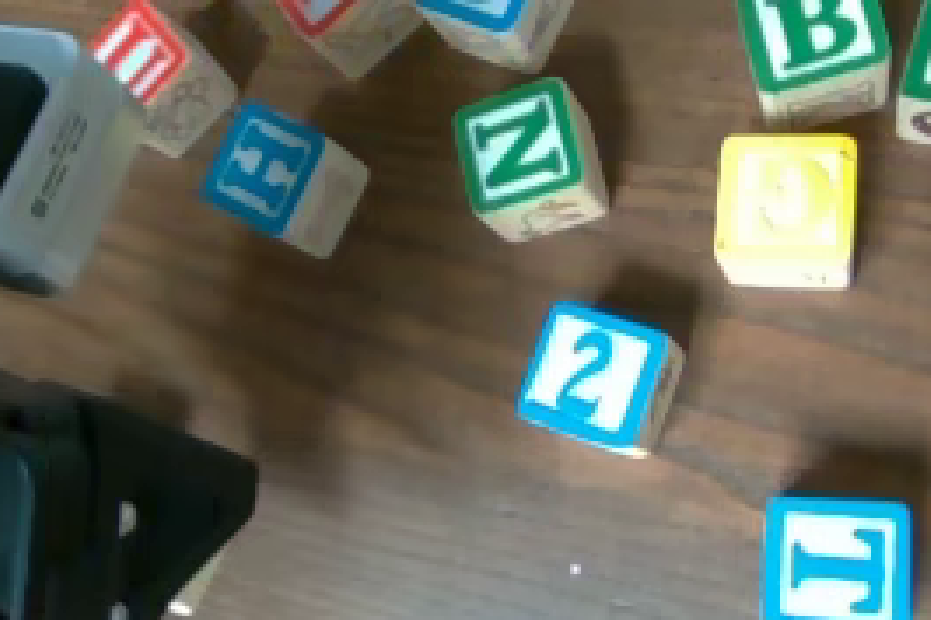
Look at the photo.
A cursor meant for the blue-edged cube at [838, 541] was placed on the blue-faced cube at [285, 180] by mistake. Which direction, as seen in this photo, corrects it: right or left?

right

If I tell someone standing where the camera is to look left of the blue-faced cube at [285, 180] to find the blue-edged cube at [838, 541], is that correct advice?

no

